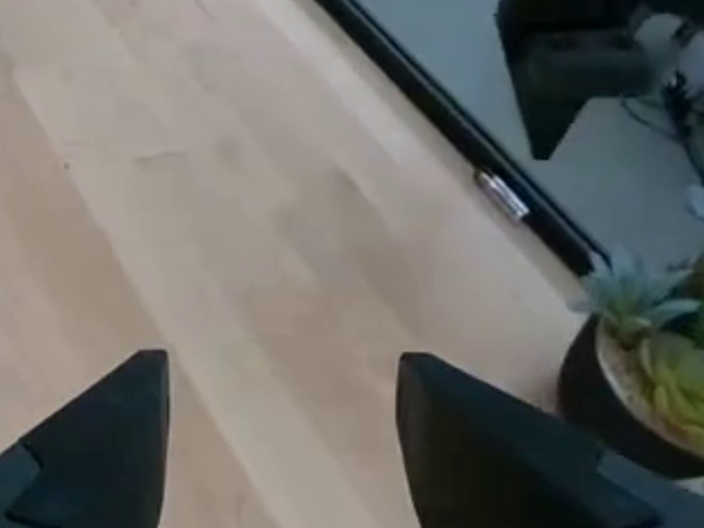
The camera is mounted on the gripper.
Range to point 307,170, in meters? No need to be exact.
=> 0.51 m
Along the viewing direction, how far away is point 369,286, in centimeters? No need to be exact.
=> 47 cm
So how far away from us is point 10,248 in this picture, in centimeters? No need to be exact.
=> 37 cm
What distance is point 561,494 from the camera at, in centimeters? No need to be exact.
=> 7 cm
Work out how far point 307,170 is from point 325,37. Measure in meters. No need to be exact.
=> 0.17 m
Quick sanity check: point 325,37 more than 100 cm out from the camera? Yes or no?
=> No
